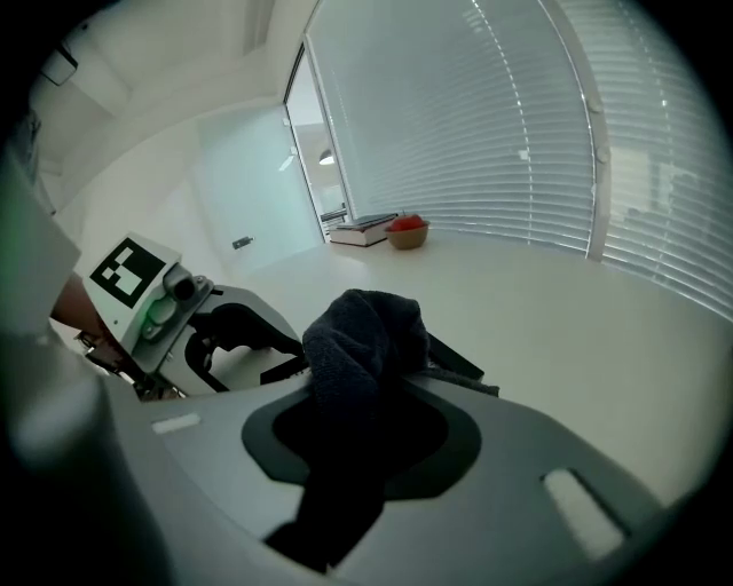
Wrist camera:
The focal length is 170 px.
Prompt: The spot at (x=293, y=164): more than 27 inches from the lens or not? Return a boolean.
Response: True

Prompt: The spot at (x=442, y=270): more than 20 inches from the lens or not? Return a boolean.
Response: False

Prompt: The spot at (x=323, y=297): more than 30 inches from the lens or not? Return a boolean.
Response: False

Prompt: The spot at (x=268, y=392): more than 2 inches from the lens or not? Return a boolean.
Response: True

Prompt: The spot at (x=504, y=205): more than 11 inches from the lens or not? Return a boolean.
Response: True

Prompt: The spot at (x=425, y=280): more than 6 inches from the lens or not? Return a boolean.
Response: True

